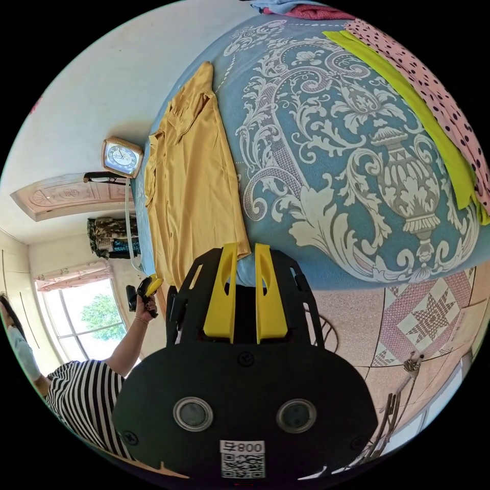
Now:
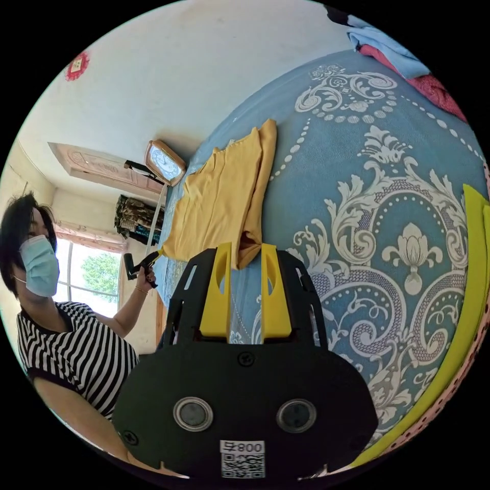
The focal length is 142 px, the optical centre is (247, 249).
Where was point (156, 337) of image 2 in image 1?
hidden
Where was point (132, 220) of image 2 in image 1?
[107, 237]
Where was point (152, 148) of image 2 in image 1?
[107, 147]
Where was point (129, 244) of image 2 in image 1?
[114, 266]
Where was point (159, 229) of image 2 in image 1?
[136, 236]
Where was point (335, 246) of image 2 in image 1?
[267, 76]
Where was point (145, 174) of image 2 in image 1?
[105, 180]
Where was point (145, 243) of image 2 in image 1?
[128, 257]
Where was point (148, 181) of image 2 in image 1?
[110, 190]
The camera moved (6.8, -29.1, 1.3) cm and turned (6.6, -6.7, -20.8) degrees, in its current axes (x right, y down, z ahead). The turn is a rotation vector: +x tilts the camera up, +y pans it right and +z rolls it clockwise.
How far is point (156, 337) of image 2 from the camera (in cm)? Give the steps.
In image 1: hidden, so can't triangulate
Depth ≈ 321.3 cm
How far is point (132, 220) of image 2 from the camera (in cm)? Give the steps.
In image 1: (107, 237)
Lens distortion: too large to triangulate
Depth ≈ 219.1 cm
